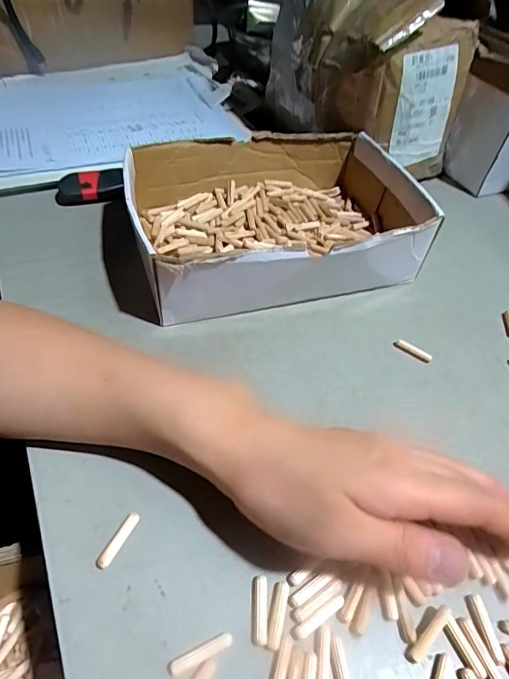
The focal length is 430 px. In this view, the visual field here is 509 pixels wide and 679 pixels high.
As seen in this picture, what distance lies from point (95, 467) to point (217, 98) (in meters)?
0.47

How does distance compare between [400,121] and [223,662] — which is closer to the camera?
[223,662]

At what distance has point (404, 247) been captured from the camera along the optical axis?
13.37 inches

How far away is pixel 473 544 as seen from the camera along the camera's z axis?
0.789ft

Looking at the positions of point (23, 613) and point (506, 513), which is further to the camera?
point (23, 613)

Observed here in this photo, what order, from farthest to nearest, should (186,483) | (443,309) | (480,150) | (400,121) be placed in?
(480,150) > (400,121) > (443,309) > (186,483)

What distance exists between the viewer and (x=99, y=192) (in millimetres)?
417

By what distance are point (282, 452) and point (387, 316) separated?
19.3cm

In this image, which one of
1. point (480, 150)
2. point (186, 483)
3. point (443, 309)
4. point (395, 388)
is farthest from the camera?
point (480, 150)

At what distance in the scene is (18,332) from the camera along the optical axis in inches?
10.04

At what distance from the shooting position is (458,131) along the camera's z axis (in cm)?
48.8

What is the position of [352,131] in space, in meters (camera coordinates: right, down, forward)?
(0.095, -0.202, 0.419)

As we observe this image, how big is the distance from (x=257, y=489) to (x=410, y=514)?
7.2 cm

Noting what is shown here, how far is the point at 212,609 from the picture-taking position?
8.40 inches

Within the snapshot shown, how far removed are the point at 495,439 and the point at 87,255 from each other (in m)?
0.45

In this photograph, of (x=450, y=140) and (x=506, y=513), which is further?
(x=450, y=140)

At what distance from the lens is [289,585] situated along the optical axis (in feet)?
0.72

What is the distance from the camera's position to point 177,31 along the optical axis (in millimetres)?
655

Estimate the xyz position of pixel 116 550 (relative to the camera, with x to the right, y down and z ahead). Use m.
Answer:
(-0.072, 0.110, 0.225)

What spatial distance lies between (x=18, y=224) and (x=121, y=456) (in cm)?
33.0

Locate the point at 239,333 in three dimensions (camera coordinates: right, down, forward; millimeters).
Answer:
(-11, -4, 332)

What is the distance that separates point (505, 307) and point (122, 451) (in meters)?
0.33

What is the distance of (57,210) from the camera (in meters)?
0.44
